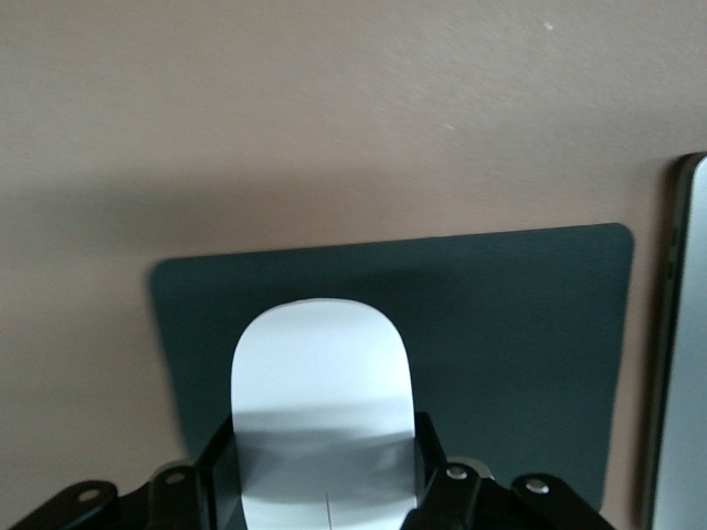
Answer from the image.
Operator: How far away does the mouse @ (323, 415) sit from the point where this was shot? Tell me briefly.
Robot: The mouse @ (323, 415) sits about 0.15 m away.
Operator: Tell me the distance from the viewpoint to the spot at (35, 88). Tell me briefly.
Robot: About 0.15 m.
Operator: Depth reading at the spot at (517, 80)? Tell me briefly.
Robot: About 0.16 m.
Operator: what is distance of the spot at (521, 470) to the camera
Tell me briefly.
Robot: About 0.22 m from the camera.
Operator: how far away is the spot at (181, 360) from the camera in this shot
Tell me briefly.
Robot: The spot at (181, 360) sits about 0.19 m away.
